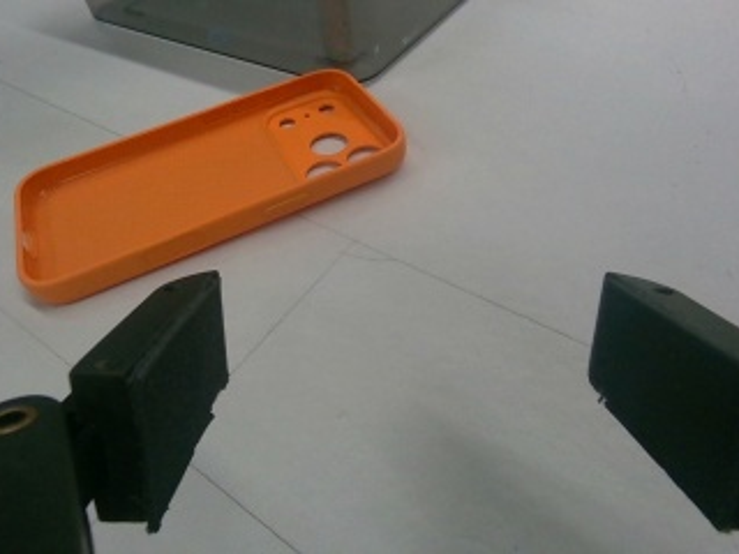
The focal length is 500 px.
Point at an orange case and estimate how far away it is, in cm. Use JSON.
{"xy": [137, 201], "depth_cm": 20.6}
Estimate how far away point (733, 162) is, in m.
0.20
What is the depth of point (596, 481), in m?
0.13
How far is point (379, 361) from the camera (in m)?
0.15
